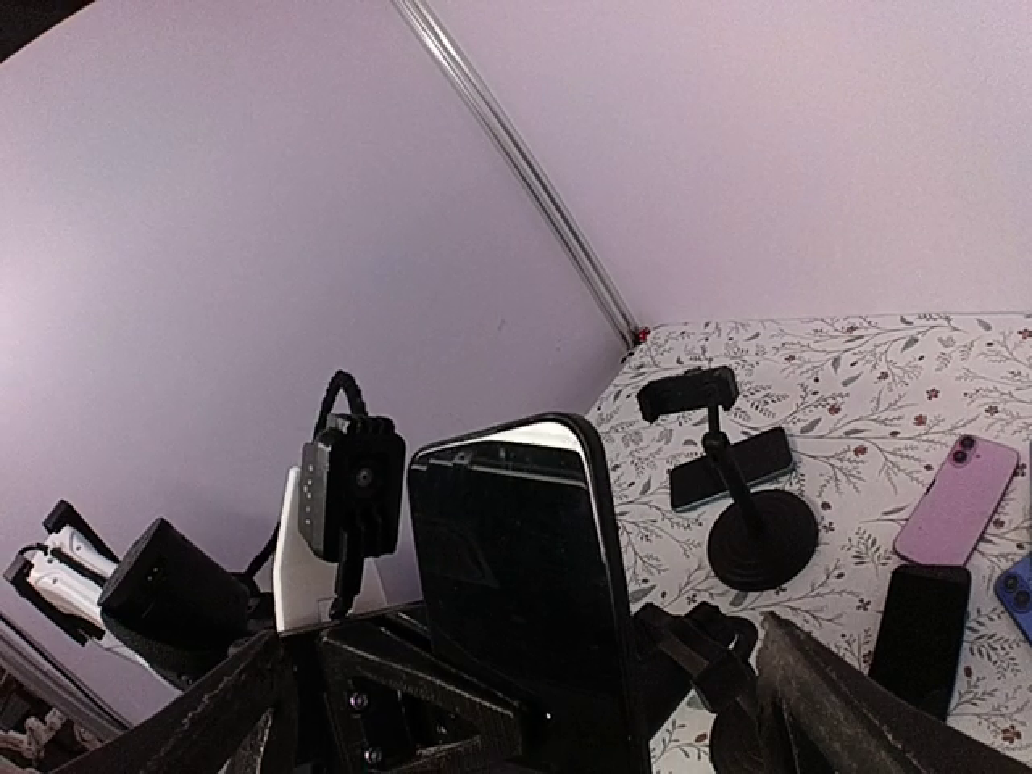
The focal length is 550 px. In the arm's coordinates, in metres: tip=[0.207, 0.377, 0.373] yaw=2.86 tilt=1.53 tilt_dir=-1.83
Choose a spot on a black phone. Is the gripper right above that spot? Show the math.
Black phone: pixel (513, 520)
Spot straight below the gripper: (635, 745)
Gap right in the picture ≈ -0.006 m
Gap up in the picture ≈ 0.049 m
Picture right, in the arm's axes = (cos(yaw), sin(yaw)) = (cos(2.86), sin(2.86)) = (-0.961, 0.278)
Picture up, in the arm's axes = (-sin(yaw), cos(yaw)) = (-0.278, -0.961)
Move = gap right * picture right + gap up * picture up = -0.006 * (-0.961, 0.278) + 0.049 * (-0.278, -0.961) = (-0.008, -0.049) m
Goal = tip + move = (0.207, 0.377) + (-0.008, -0.049) = (0.199, 0.328) m
Length of the move = sqrt((-0.008)^2 + (-0.049)^2) = 0.050 m
Lined up (within 0.02 m)? 0.050 >= 0.02, so no
